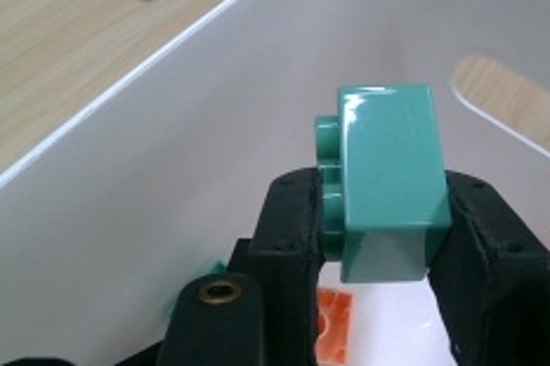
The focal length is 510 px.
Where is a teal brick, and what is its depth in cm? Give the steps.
Position in the image: (390, 183)
Edge pixels: (320, 186), (445, 180)
Span in the image = √((445 - 320)² + (186 - 180)²) = 125 px
Actual span ≈ 2.2 cm
Distance from the camera = focal length · actual span / span in the image = 510 · 2.2 / 125 = 9.0 cm
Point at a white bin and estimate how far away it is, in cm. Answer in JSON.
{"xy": [128, 175], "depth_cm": 13.4}
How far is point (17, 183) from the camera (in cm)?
10.1
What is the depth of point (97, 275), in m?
0.148
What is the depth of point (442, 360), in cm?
23.5
